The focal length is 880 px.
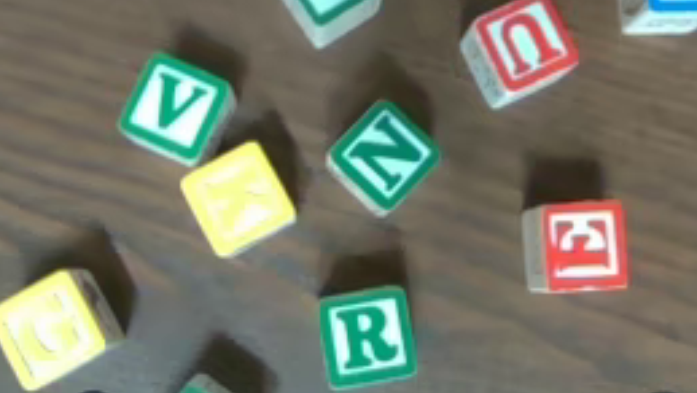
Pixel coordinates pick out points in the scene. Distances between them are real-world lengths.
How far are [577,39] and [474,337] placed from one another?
0.123 m

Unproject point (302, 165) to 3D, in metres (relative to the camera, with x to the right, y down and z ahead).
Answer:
(-0.017, -0.012, 0.332)

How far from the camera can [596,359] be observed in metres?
0.330

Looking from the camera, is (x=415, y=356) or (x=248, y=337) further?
(x=248, y=337)

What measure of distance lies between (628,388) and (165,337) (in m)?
0.172

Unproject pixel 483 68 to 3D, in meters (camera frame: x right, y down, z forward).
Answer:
(0.050, -0.047, 0.320)

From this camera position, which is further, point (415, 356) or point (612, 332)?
point (612, 332)

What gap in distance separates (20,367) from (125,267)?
52 millimetres

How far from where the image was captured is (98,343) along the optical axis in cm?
29.4

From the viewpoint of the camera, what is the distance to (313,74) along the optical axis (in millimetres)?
335

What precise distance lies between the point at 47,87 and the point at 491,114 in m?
0.169

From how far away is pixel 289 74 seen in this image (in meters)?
0.335

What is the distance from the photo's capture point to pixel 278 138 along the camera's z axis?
0.333 metres

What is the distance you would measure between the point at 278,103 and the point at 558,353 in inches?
5.56

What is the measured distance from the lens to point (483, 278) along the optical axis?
1.086 feet

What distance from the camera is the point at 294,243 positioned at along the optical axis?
1.080ft

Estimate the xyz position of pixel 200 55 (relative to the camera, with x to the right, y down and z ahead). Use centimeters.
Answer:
(-5.7, -5.4, 33.4)

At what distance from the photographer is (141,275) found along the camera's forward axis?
0.326 metres

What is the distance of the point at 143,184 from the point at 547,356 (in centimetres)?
16.4

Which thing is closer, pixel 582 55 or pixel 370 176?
pixel 370 176

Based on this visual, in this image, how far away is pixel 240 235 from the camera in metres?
0.299
